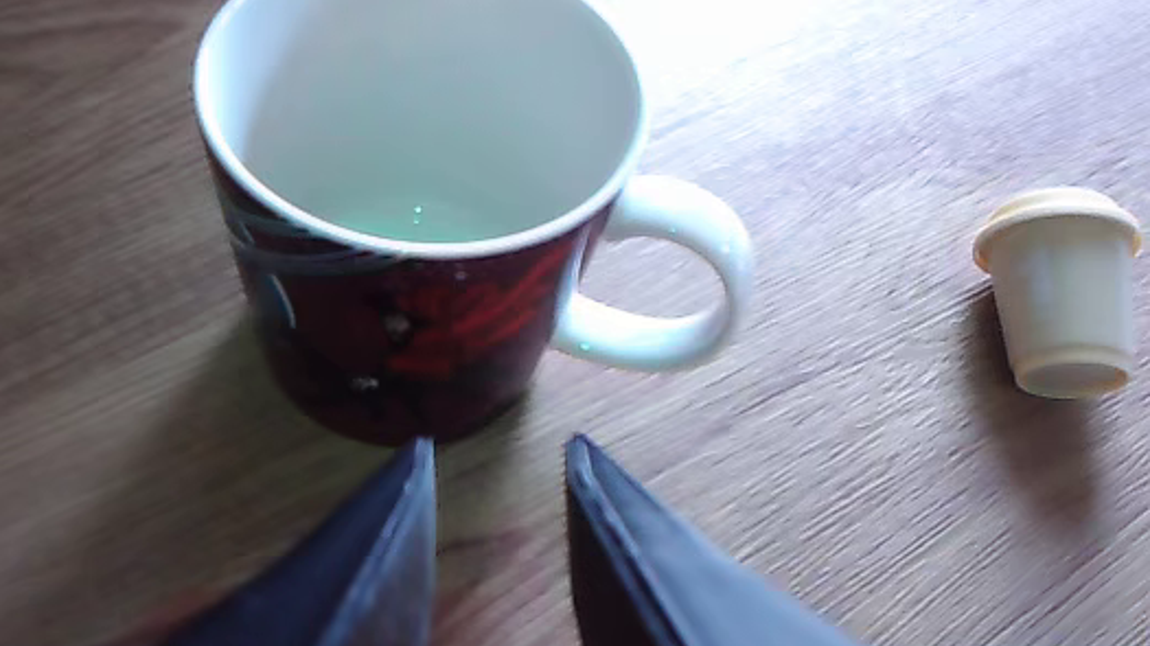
Query: The small yellow capsule — real length? Answer in millimetres.
Result: 51
Query: How far does the small yellow capsule located at [1063, 292] sit from the dark red mug located at [419, 189]? Answer in millimetres.
Result: 154
Query: If I'm looking through this camera, how far away is the small yellow capsule? Answer in millimetres.
Result: 234
